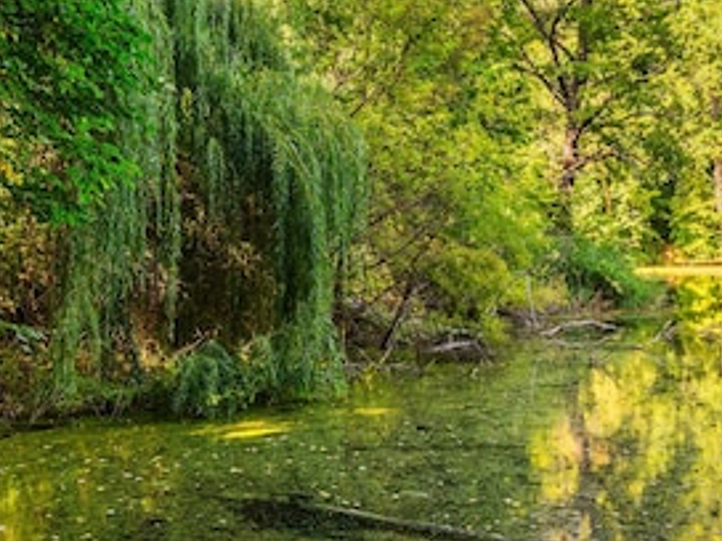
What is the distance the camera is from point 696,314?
16.1 meters

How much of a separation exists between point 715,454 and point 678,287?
675 inches

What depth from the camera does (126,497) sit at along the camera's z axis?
215 inches

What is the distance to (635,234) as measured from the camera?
21601mm

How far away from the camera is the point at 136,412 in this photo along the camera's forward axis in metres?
7.97

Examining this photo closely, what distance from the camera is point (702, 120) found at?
25.5 metres

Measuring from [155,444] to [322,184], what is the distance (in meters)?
2.71

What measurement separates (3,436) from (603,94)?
55.7ft

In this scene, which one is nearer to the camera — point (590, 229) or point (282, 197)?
point (282, 197)

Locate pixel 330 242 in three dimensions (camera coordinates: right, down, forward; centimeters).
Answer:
(-28, -26, 835)

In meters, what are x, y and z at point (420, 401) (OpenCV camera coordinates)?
(0.53, 1.18, 8.68)

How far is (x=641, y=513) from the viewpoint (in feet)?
16.7

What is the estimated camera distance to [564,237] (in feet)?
57.8

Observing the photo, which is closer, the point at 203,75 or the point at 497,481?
the point at 497,481

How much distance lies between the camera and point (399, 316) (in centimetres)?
1115

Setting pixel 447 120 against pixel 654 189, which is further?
pixel 654 189

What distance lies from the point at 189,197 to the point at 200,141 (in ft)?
1.66

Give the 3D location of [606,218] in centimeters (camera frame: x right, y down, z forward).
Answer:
(509, -112, 1983)

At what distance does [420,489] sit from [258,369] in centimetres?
277

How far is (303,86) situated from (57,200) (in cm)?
562

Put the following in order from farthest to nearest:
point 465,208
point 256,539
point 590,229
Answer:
1. point 590,229
2. point 465,208
3. point 256,539

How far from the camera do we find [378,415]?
26.2 feet

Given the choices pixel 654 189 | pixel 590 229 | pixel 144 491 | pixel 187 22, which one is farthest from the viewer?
pixel 654 189
